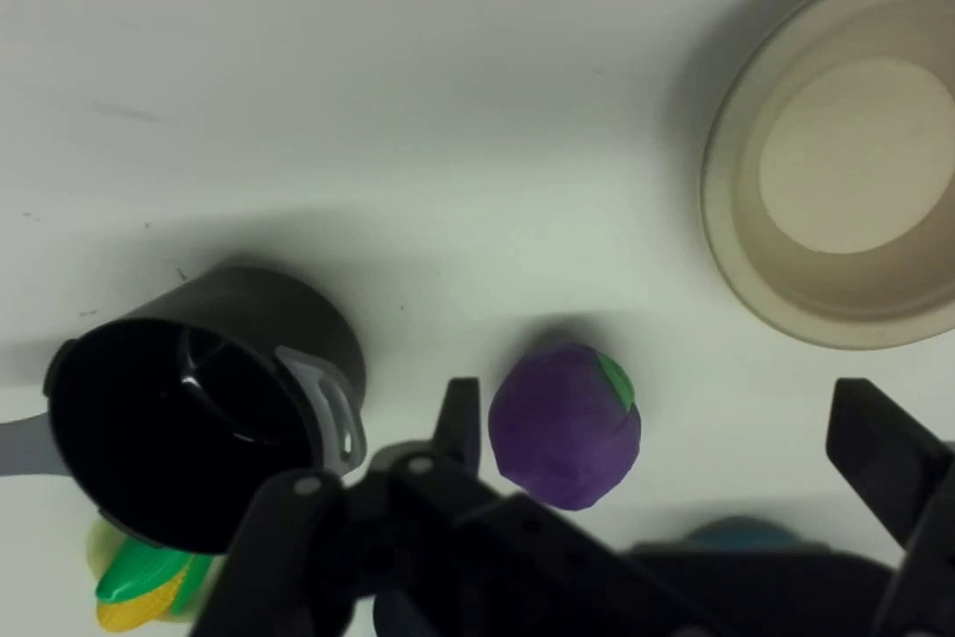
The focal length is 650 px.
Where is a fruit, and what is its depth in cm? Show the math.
Position in the image: (564, 428)
Edge pixels: (503, 379), (630, 469)
Apparent span = sqrt((630 - 503)^2 + (469 - 379)^2) = 156 px
Physical span: about 7.1 cm
Depth = focal length * physical span / apparent span = 650 * 7.1 / 156 = 29.6 cm
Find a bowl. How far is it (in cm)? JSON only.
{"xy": [860, 160], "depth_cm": 30.0}
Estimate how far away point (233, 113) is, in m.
0.299
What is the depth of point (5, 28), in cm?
28.7
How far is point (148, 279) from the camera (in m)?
0.332
